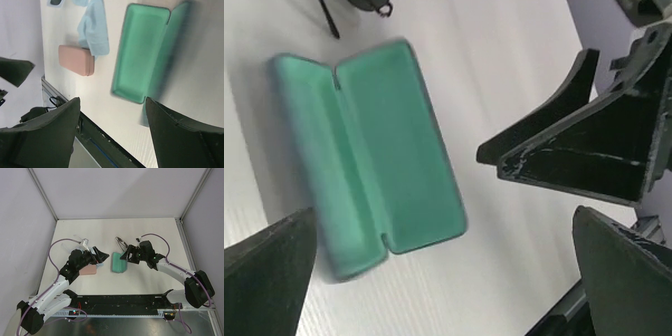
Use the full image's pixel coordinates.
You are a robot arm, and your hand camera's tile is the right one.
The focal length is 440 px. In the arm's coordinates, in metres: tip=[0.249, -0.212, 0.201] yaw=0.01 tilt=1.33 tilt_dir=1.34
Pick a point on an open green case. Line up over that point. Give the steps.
Open green case: at (369, 159)
Where the gripper would land: (241, 265)
Error right in the image ≈ 0.067 m
Error up in the image ≈ 0.079 m
Image right, in the arm's axes = (cos(yaw), sin(yaw)) = (cos(0.01), sin(0.01)) = (1.000, 0.010)
Image up, in the arm's axes = (-sin(yaw), cos(yaw)) = (-0.010, 1.000)
Move = error right · image right + error up · image up = 0.067 · (1.000, 0.010) + 0.079 · (-0.010, 1.000) = (0.066, 0.080) m
Goal = tip + move = (0.249, -0.212) + (0.066, 0.080) = (0.315, -0.132) m
Distance to move = √(0.066² + 0.080²) = 0.104 m
Lined up to begin with (within 0.02 m)? 0.104 ≥ 0.02, so no
